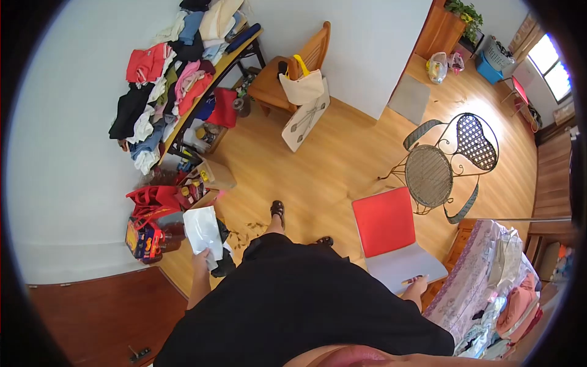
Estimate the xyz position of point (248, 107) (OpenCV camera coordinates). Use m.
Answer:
(-0.478, -0.742, 1.743)

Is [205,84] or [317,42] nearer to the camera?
[317,42]

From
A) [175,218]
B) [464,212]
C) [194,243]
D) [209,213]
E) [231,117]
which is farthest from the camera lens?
[231,117]

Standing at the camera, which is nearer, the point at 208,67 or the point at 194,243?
the point at 194,243

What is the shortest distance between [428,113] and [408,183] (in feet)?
3.364

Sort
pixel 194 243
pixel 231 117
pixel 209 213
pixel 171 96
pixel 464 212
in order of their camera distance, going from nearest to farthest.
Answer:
1. pixel 194 243
2. pixel 209 213
3. pixel 464 212
4. pixel 171 96
5. pixel 231 117

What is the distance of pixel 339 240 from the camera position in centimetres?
144.9

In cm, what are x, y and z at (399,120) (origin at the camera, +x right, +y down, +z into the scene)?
(91.2, -54.1, 141.1)

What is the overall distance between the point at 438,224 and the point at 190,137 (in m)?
2.441

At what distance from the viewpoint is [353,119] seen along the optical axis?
1.499 metres

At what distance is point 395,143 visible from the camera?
4.635 ft

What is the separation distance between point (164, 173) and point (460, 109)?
3.154 m

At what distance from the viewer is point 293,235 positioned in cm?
146.4

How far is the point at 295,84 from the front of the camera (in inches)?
34.89

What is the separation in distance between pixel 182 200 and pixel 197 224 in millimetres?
955

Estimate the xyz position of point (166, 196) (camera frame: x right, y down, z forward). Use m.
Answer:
(-1.026, 0.115, 1.240)

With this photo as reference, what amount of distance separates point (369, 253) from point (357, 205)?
286 millimetres

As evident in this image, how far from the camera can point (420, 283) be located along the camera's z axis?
22.19 inches

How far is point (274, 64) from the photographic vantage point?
133.4 centimetres

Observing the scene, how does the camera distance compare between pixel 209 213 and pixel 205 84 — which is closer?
pixel 209 213

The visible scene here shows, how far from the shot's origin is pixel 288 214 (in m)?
1.530

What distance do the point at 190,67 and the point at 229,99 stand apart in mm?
807

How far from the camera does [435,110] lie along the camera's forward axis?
57.22 inches
